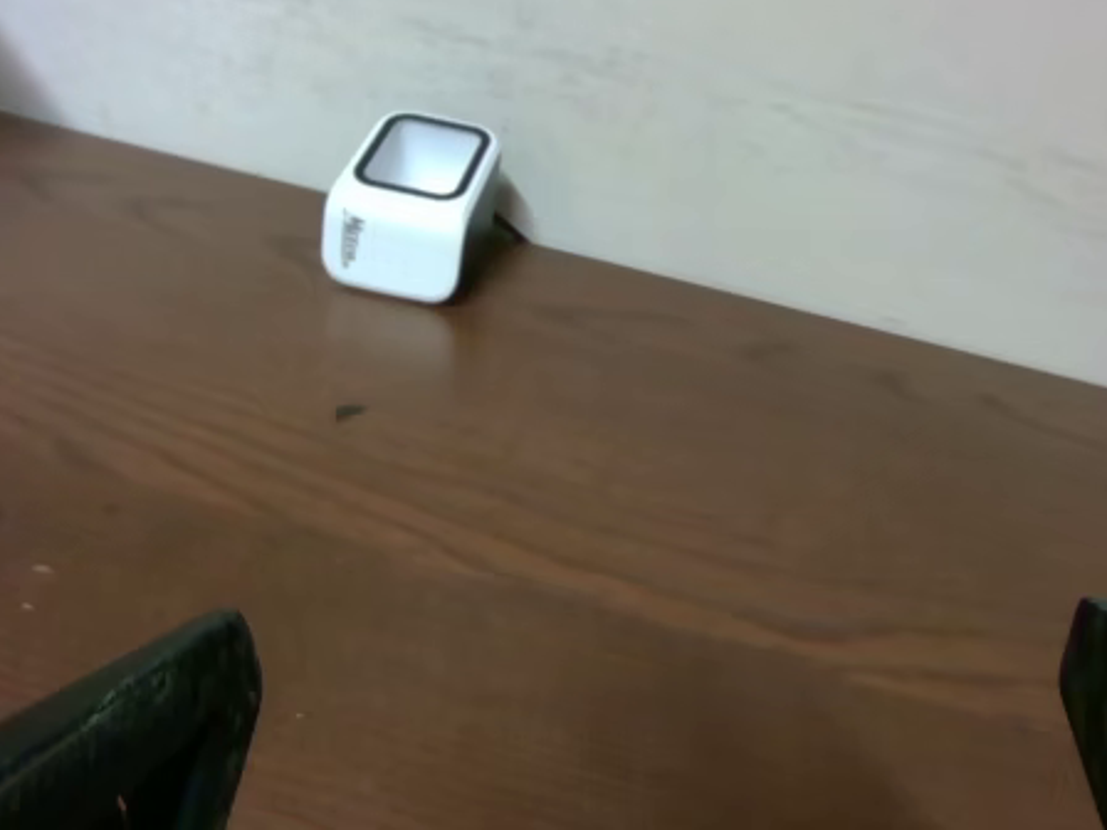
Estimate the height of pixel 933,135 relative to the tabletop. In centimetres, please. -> Pixel 933,135 is 14.8 cm above the tabletop.
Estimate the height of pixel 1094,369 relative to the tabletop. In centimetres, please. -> Pixel 1094,369 is 1.5 cm above the tabletop.
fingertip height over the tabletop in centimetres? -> The tool tip's height over the tabletop is 16.7 cm.
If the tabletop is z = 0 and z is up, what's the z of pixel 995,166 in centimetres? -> Relative to the tabletop, the height of pixel 995,166 is 13.8 cm.
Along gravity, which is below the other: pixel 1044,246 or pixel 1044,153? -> The one that's lower is pixel 1044,246.
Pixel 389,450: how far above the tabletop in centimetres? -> Relative to the tabletop, the height of pixel 389,450 is 0.0 cm.
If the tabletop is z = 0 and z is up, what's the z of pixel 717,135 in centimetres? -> Pixel 717,135 is 11.4 cm above the tabletop.
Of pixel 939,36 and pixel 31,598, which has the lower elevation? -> Of pixel 939,36 and pixel 31,598, pixel 31,598 is lower.
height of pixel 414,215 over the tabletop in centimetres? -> Relative to the tabletop, the height of pixel 414,215 is 5.7 cm.
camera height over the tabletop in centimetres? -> The lens's height over the tabletop is 24.4 cm.
